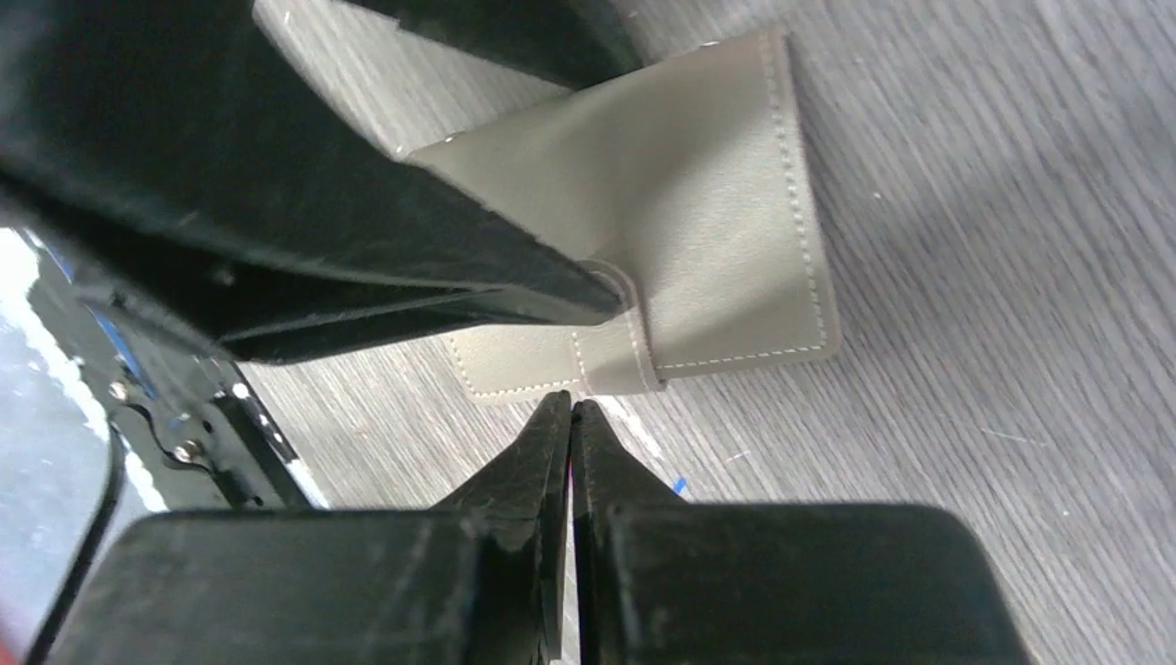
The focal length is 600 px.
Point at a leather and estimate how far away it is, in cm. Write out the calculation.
Pixel: (646, 172)
Edges: (595, 87), (653, 389)
Size in pixels = √((653 - 595)² + (389 - 87)²) = 308 px
True size ≈ 7.6 cm
Depth = focal length · true size / size in pixels = 600 · 7.6 / 308 = 14.8 cm
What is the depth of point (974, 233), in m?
0.137
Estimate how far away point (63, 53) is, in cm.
3.6
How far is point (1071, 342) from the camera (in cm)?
13.6
